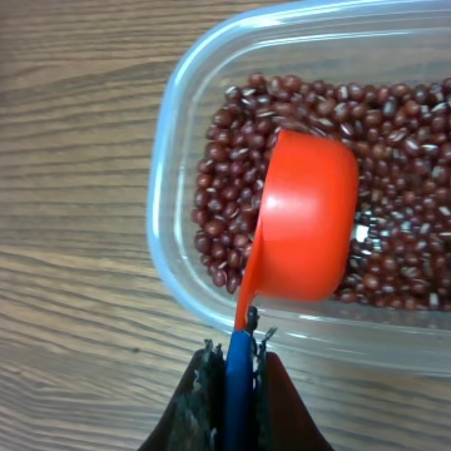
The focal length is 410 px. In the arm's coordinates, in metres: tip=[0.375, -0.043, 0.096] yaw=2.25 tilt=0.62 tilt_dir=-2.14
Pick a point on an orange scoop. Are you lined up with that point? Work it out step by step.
Orange scoop: at (298, 256)
Spot straight below the gripper: (299, 330)
Gap right in the picture ≈ 0.008 m
Gap up in the picture ≈ 0.029 m
Picture right, in the arm's axes = (cos(yaw), sin(yaw)) = (cos(2.25), sin(2.25)) = (-0.628, 0.778)
Picture up, in the arm's axes = (-sin(yaw), cos(yaw)) = (-0.778, -0.628)
Move = gap right * picture right + gap up * picture up = 0.008 * (-0.628, 0.778) + 0.029 * (-0.778, -0.628) = (-0.028, -0.012) m
Target = tip + move = (0.375, -0.043) + (-0.028, -0.012) = (0.347, -0.055) m
Length of the move = sqrt((-0.028)^2 + (-0.012)^2) = 0.030 m
Lined up (within 0.02 m)? 0.030 >= 0.02, so no
